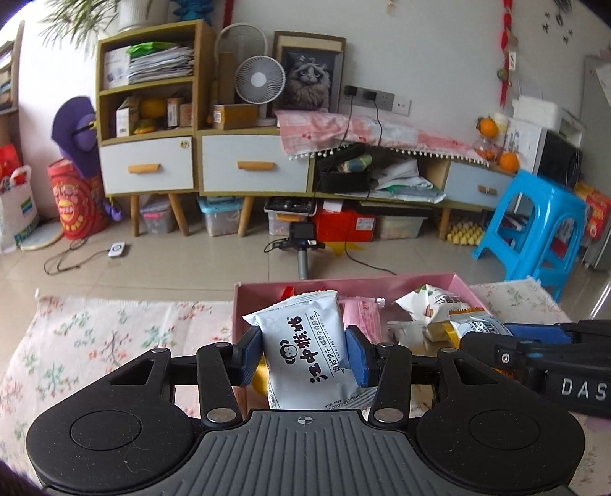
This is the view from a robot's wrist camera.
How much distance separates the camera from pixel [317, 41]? 875mm
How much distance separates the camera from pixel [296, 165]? 920mm
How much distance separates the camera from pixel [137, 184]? 858mm
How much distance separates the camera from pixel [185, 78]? 699mm
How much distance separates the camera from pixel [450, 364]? 80mm
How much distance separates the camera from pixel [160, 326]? 263mm
